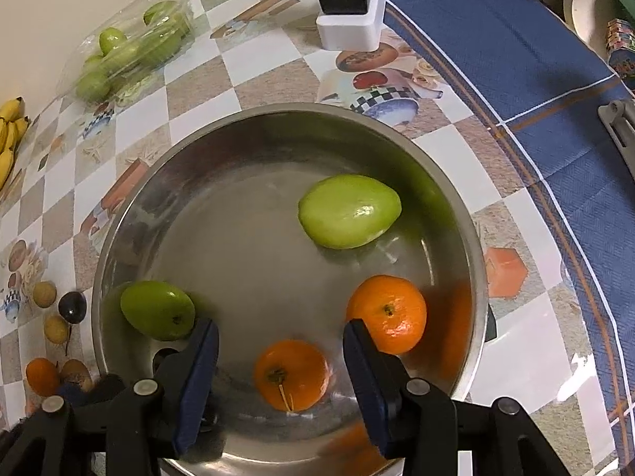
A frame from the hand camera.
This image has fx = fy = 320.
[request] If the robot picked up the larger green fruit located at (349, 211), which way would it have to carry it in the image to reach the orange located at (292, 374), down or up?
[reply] Down
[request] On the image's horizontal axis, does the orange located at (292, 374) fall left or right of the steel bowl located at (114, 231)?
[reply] Right
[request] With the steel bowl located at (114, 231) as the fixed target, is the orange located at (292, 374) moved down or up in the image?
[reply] Up
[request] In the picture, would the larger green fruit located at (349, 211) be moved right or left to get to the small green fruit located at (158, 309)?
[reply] Left
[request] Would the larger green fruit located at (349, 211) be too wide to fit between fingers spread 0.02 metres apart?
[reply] Yes
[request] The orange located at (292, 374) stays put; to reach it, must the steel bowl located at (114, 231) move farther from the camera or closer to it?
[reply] Closer
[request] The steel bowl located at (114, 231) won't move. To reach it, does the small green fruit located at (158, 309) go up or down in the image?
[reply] Up
